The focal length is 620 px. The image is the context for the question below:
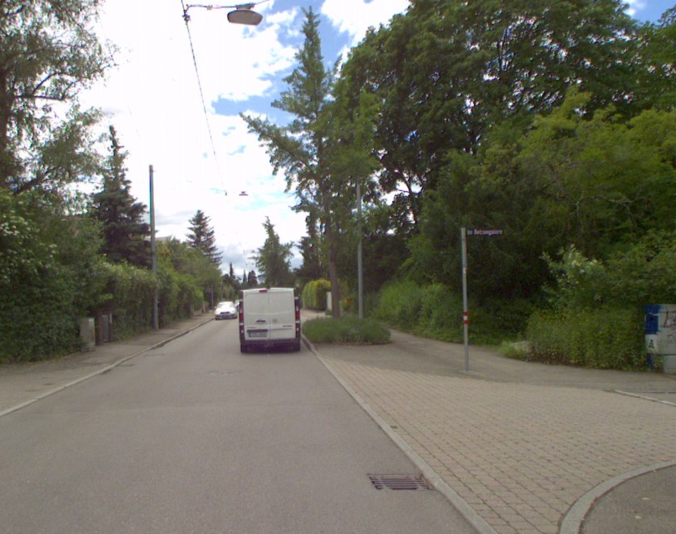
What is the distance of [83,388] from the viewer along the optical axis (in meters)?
11.5

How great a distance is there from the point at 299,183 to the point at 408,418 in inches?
646

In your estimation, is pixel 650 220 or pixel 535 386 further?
pixel 650 220

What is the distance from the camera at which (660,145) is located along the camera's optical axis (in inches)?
847

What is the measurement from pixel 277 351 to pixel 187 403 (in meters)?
8.70

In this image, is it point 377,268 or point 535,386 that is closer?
point 535,386

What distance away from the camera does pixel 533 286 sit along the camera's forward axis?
21941 mm

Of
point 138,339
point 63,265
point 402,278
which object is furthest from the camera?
point 402,278

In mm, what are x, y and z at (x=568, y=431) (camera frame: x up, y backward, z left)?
(-2052, -8155, -2805)

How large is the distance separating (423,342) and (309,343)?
3812 millimetres

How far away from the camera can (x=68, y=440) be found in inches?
270

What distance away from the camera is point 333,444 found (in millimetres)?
6828

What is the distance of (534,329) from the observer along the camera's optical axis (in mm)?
16354

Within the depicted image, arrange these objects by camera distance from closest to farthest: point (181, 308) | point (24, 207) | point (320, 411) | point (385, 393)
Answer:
1. point (320, 411)
2. point (385, 393)
3. point (24, 207)
4. point (181, 308)

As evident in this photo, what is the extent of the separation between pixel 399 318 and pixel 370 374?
48.6 ft

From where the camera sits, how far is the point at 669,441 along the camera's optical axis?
311 inches

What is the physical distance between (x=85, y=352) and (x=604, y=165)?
18779mm

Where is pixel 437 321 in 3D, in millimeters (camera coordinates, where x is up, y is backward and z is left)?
(-1987, -23178, -3420)

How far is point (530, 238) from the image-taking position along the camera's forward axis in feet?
64.3

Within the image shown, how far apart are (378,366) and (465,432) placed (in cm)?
732

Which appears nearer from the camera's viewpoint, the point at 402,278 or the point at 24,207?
the point at 24,207

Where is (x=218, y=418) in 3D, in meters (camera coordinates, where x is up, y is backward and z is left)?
(-2.04, -8.23, 1.65)

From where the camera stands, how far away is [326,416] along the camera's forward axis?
8.47m
